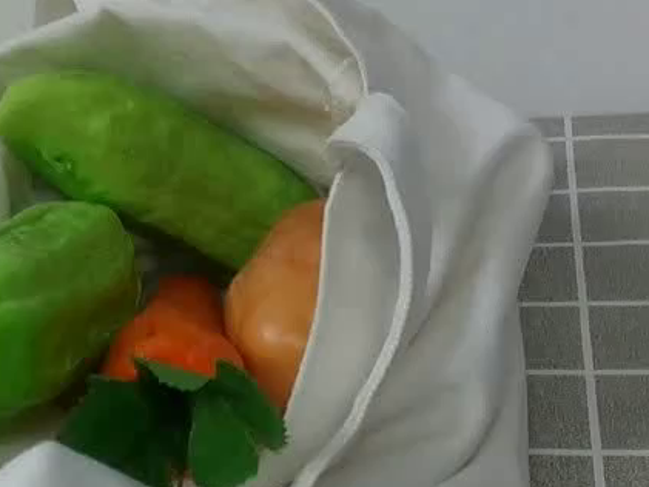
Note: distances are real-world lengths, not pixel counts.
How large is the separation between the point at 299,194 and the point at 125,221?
0.06 metres

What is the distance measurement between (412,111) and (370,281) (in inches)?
2.47

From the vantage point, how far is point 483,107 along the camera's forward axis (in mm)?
426

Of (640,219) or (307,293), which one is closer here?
(307,293)

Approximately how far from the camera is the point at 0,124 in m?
0.41

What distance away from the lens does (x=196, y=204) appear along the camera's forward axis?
1.384 feet

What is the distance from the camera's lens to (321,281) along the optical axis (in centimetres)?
35.8

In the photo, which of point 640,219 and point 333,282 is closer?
point 333,282

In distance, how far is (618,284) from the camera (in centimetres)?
49.1

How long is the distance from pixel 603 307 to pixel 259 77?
0.475ft

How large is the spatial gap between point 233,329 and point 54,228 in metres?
0.06

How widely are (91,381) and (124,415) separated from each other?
2.1 cm

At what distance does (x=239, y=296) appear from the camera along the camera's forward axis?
40.0cm

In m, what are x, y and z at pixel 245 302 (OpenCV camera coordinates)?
(-0.022, 0.017, 0.395)

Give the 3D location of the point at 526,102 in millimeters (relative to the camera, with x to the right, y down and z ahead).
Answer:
(84, -59, 599)

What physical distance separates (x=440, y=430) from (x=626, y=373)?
0.356ft

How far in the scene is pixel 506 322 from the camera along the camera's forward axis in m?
0.38

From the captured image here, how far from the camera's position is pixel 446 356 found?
1.192 ft

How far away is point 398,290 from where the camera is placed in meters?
0.35

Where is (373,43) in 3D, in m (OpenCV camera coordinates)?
(0.014, -0.059, 0.420)
